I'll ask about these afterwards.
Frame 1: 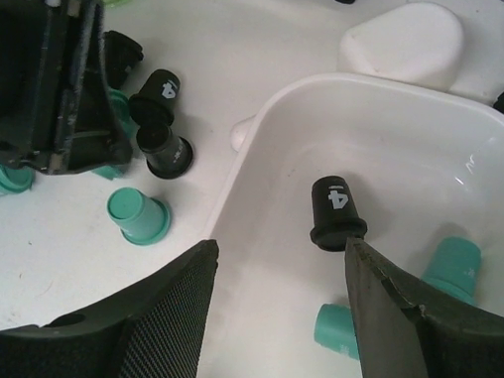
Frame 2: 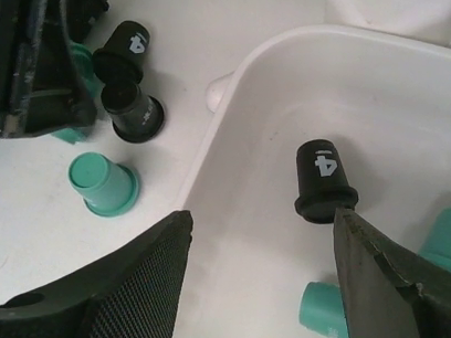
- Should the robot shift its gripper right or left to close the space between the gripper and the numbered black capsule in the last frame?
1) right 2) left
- 1
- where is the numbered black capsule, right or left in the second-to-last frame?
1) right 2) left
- 1
